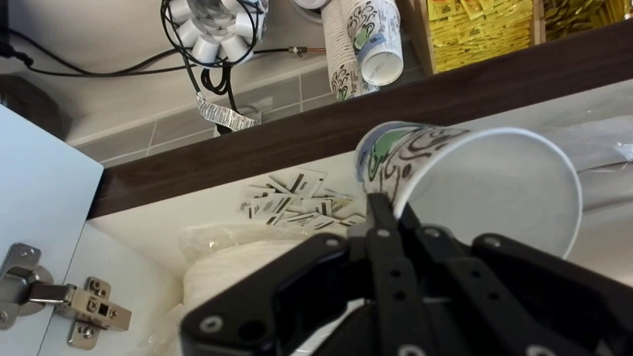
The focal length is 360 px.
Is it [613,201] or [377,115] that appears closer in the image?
[613,201]

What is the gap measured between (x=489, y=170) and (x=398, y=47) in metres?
0.374

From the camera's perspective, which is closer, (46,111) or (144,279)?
(144,279)

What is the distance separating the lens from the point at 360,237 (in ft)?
0.438

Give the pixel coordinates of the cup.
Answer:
(395,158)

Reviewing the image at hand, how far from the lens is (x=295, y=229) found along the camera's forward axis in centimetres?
35.0

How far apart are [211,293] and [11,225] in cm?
16.0

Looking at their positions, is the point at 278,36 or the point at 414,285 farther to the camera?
the point at 278,36

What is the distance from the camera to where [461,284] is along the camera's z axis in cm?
9.3

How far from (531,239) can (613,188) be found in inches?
3.13

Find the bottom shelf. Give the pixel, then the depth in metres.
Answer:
[163,218], 0.324 metres

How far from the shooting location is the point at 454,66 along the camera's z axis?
1.990 ft

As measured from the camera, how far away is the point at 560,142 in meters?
0.238

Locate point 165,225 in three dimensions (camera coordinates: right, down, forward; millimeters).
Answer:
(-141, 42, 333)

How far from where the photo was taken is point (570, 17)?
0.566 m

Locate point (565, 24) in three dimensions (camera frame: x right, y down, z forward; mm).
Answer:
(388, -244, 572)

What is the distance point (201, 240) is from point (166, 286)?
0.283ft

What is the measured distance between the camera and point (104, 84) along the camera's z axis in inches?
37.47

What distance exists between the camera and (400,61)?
0.509 m
